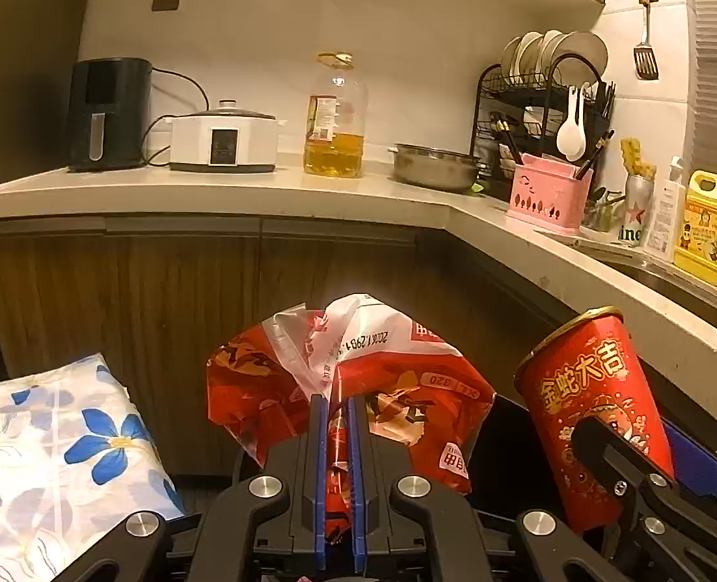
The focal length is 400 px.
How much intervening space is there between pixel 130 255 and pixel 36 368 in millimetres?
373

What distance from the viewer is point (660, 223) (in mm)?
705

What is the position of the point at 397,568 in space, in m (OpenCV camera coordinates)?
(0.008, 0.053, 0.064)

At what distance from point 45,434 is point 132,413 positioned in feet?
0.308

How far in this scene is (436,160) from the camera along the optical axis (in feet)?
3.408

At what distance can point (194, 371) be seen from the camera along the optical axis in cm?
75.4

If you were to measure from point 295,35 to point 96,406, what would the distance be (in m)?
1.146

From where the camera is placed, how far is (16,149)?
0.662 metres

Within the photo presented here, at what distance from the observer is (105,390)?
35.0cm

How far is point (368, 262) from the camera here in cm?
76.0

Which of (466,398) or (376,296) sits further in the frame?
(376,296)

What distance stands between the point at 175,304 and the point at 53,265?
10.56 inches

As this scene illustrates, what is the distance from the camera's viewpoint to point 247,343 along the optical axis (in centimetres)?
13.7

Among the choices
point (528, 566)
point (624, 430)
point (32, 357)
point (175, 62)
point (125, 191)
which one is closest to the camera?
point (528, 566)

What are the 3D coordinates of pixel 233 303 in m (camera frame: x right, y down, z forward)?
(-0.233, 0.022, 0.723)

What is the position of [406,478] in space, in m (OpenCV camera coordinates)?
(0.011, 0.040, 0.079)

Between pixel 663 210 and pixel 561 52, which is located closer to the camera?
pixel 663 210

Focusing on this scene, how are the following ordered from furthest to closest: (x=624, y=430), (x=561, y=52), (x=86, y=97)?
(x=561, y=52)
(x=86, y=97)
(x=624, y=430)

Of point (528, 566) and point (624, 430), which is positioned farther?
point (624, 430)

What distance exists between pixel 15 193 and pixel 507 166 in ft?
4.060

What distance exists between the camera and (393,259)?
0.770 m

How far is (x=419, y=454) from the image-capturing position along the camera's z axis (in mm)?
123

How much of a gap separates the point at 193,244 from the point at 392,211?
35.9 cm
